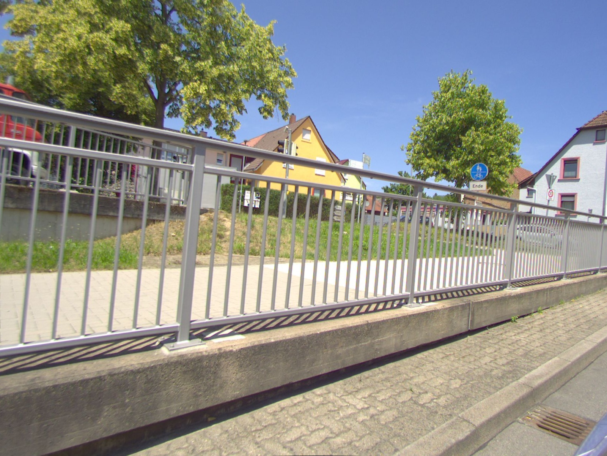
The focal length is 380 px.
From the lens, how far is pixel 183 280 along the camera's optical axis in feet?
16.3

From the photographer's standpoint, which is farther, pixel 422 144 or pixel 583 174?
pixel 583 174

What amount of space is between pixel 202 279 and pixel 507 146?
16.2 meters

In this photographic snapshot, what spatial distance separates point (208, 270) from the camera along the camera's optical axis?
586 centimetres

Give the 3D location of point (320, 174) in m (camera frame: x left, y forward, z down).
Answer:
(-1.69, 35.99, -4.92)

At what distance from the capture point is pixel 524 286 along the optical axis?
5597 millimetres

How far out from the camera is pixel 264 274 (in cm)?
578

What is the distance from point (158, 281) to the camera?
4.73 meters

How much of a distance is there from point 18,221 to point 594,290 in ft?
34.6

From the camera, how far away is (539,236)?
236 inches

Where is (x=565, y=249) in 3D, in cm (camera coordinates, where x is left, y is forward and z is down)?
(-488, 684, 38)

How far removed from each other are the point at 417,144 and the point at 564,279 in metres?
12.9

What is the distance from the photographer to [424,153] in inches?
752

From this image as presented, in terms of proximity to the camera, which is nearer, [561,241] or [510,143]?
[561,241]

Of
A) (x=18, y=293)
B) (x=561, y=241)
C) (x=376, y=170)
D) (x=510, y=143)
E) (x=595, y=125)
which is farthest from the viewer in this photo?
(x=595, y=125)

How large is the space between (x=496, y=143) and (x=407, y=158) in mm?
4623

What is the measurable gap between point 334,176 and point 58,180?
31.4 metres

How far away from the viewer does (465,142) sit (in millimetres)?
16630

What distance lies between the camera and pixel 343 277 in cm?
583

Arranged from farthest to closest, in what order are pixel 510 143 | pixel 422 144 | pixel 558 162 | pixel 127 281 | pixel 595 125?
pixel 558 162, pixel 595 125, pixel 422 144, pixel 510 143, pixel 127 281

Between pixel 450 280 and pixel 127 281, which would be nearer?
pixel 127 281

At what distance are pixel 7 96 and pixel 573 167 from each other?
40094mm

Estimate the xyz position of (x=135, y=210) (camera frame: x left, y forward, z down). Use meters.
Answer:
(3.27, 7.49, -0.33)
